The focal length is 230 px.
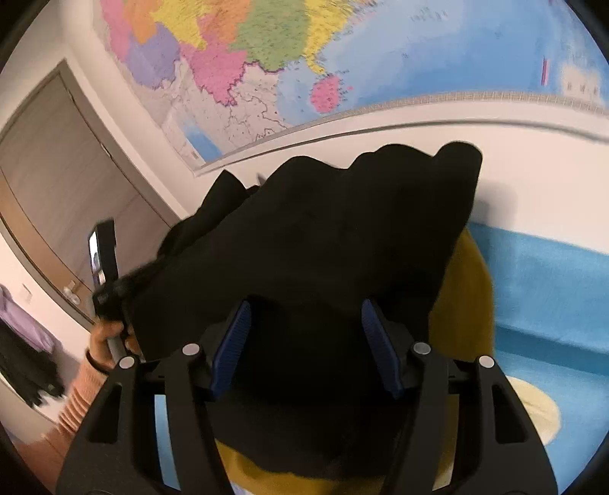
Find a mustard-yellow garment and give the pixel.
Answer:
(464, 304)

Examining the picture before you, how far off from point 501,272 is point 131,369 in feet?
0.797

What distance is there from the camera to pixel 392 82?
12.5 centimetres

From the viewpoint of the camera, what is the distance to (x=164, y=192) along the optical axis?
1115 mm

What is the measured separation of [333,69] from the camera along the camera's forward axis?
14.3 centimetres

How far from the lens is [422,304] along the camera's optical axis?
11.2 centimetres

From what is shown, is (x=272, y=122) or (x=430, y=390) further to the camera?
(x=272, y=122)

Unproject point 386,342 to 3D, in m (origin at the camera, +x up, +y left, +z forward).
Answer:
(-0.035, -0.030, 0.078)

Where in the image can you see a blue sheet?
[544, 286]

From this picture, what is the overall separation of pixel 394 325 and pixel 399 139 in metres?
0.145

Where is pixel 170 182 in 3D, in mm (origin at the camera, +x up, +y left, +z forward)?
(293, 605, 887)

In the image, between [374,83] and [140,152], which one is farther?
[140,152]

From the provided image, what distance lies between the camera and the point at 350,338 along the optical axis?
0.357ft

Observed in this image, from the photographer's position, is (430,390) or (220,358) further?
(220,358)

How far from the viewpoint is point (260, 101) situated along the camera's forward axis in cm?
21.7

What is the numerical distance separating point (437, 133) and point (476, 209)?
0.239 ft

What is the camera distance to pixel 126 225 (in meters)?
1.026

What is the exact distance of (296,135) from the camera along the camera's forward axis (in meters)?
0.231

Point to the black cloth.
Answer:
(323, 244)

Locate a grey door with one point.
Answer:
(50, 183)

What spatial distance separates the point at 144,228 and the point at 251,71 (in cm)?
127.0
